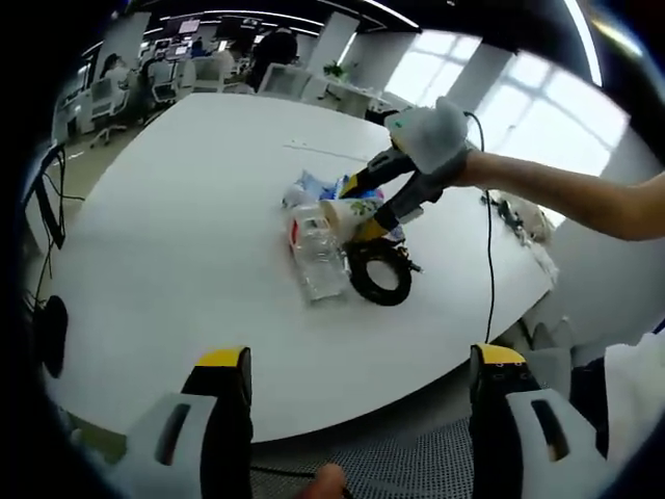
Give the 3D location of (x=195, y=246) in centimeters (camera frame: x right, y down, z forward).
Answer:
(-20.5, -1.2, 23.2)

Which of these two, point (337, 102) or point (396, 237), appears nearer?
point (396, 237)

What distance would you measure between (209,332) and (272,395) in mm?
91

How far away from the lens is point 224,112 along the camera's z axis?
525 millimetres

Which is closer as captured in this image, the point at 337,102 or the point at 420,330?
the point at 420,330

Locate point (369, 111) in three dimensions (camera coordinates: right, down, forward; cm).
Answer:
(19.9, -184.3, 237.2)

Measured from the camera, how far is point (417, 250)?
1.383 ft

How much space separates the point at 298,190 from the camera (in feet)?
1.054

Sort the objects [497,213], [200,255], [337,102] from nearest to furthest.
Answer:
[200,255] < [497,213] < [337,102]

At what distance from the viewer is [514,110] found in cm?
165.6

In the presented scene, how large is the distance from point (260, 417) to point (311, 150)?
22.57 inches

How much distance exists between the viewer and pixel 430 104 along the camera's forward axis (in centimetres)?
276.9

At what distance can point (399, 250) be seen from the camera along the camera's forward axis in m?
0.372

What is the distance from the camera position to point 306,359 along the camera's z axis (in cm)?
21.1

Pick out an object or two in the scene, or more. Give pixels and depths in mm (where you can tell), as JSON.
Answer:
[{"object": "black cable coil", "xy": [378, 273]}, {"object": "clear plastic bottle", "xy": [317, 254]}, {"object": "white oval table", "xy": [187, 208], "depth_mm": 259}]

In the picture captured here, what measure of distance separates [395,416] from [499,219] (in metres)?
1.078

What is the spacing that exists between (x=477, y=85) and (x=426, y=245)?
3.170m

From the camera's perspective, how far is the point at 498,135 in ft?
6.422
